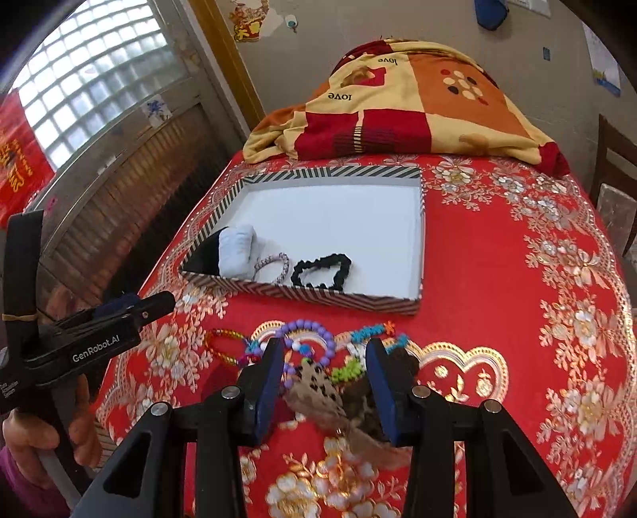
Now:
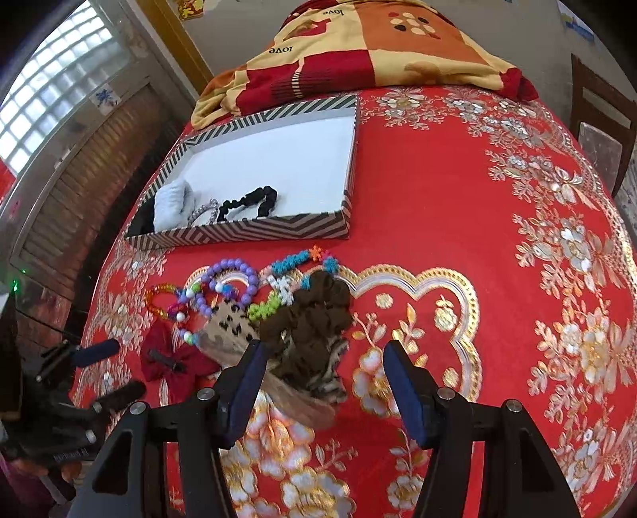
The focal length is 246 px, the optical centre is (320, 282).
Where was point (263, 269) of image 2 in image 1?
[339, 334]
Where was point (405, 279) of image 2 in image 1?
[457, 355]
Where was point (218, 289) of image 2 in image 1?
[295, 347]
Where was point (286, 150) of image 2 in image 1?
[353, 213]
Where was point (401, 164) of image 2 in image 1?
[458, 248]
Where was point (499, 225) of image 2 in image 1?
[529, 311]
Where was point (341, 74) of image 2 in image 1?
[401, 137]
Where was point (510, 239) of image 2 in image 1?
[537, 323]
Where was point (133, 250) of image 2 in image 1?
[182, 281]
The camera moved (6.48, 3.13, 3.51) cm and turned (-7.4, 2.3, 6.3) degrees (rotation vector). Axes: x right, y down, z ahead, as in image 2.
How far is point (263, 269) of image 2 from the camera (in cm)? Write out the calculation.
Match in image 1: (339, 334)
Lens distortion: small
Without the rotation = (339, 334) rotated by (7.4, -2.3, -6.3) degrees = (333, 300)
Disparity in x = 333 − 263 = 70 px
Pixels from centre = 333 − 320 = 13 px
Depth = (focal length × move right − pixels from centre × move ahead) ÷ disparity = (246 × 6.48 − 13 × 3.51) ÷ 70 = (1594.08 − 45.63) ÷ 70 = 1548.45 ÷ 70 = 22.1 cm
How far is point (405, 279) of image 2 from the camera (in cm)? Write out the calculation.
Match in image 1: (457, 355)
Lens distortion: too large to triangulate
Depth ≈ 18.0 cm
